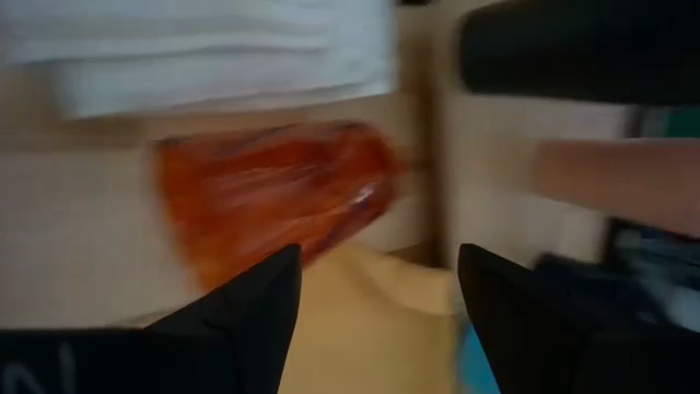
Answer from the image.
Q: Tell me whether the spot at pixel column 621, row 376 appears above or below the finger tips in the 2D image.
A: below
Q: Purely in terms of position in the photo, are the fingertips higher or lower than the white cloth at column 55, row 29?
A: lower
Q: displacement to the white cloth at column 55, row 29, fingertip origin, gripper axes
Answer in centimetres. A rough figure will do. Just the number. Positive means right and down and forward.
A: (-14, -7, +7)
